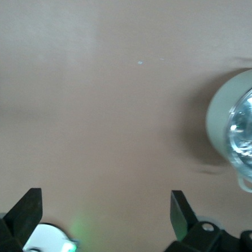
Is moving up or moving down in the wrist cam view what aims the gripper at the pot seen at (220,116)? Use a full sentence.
To line up on the pot seen at (220,116), the camera view shows the gripper should go up.
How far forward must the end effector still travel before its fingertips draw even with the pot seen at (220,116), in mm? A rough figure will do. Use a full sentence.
In the gripper's forward direction, the gap from the tips to the pot seen at (220,116) measures 318 mm.
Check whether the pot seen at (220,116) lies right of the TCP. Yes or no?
yes
